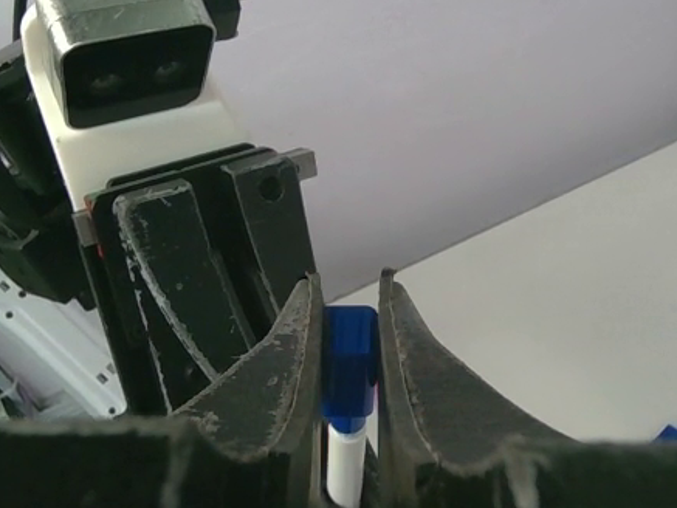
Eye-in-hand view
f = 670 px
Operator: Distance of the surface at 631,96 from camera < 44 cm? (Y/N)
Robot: N
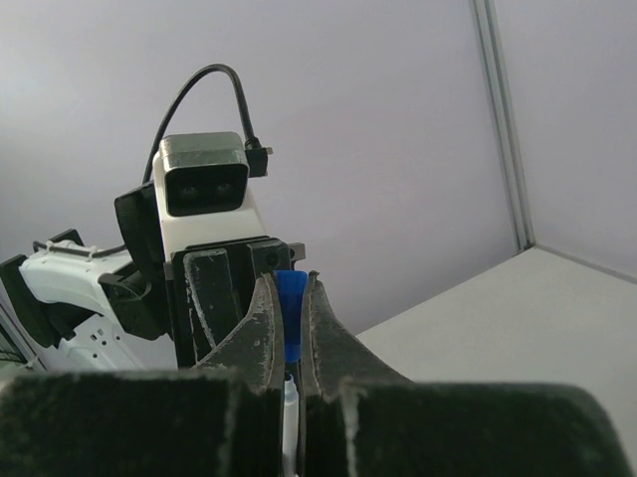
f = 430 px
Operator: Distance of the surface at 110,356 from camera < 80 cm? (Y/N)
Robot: Y
